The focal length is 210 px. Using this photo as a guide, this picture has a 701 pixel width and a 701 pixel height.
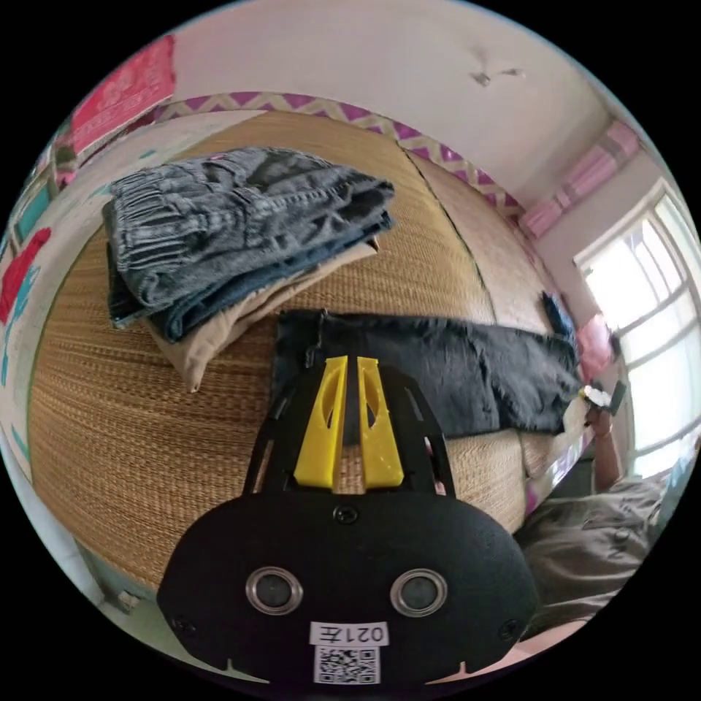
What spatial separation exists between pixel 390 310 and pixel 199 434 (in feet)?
1.406

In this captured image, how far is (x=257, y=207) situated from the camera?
0.678 ft

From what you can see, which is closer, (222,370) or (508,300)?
(222,370)

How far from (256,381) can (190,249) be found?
210mm

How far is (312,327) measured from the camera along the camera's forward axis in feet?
1.155

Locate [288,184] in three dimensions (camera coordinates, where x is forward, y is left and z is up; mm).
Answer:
(266, 111, 294)

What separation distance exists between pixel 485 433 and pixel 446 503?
505 mm

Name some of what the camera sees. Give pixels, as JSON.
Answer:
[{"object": "mat", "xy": [147, 410]}]

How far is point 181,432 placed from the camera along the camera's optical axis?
23.6 centimetres

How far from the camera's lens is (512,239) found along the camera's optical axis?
1506 mm

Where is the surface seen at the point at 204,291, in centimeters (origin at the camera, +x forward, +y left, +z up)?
(22.9, 20.2, 9.0)

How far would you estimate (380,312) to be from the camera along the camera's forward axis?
1.412 ft

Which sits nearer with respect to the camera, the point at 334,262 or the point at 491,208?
the point at 334,262

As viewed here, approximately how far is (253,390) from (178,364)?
0.403 feet

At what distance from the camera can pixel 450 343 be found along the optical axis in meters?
0.465

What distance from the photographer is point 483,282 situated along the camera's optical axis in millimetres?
700

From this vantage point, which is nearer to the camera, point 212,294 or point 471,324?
point 212,294

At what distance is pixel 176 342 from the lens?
228mm
